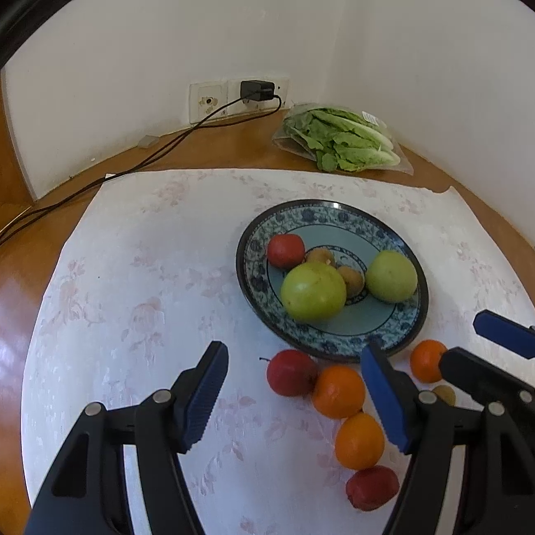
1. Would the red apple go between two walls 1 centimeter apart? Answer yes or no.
No
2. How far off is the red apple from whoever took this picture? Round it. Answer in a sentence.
It's roughly 14 centimeters from the lens.
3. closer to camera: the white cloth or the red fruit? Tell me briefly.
The red fruit, by the look of it.
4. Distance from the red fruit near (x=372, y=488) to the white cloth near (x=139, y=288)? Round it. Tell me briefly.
Around 22 centimeters.
